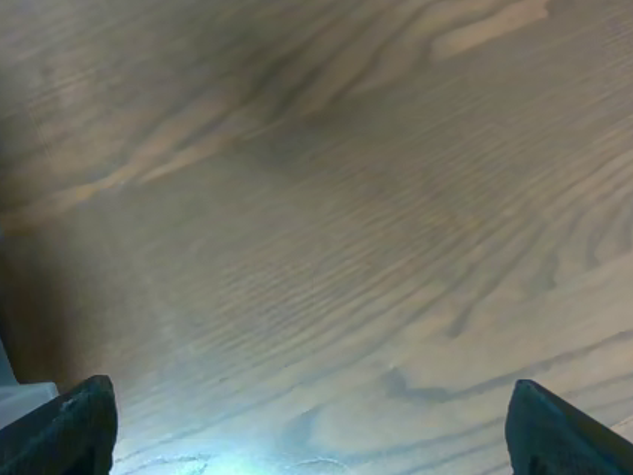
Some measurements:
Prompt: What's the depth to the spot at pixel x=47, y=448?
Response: Roughly 2.8 inches

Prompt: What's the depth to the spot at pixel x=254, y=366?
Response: Roughly 12.3 inches

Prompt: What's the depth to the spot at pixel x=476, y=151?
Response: Roughly 13.7 inches

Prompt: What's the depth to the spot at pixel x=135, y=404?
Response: Roughly 12.0 inches

